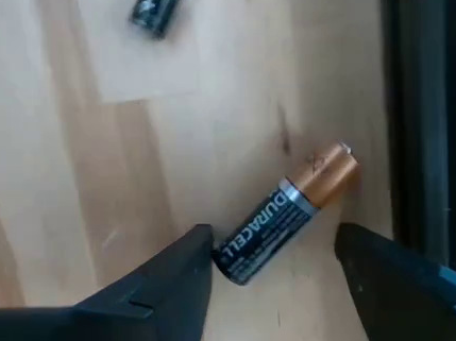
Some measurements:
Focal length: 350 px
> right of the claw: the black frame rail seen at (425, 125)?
yes
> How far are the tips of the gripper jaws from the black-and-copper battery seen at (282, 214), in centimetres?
1.9
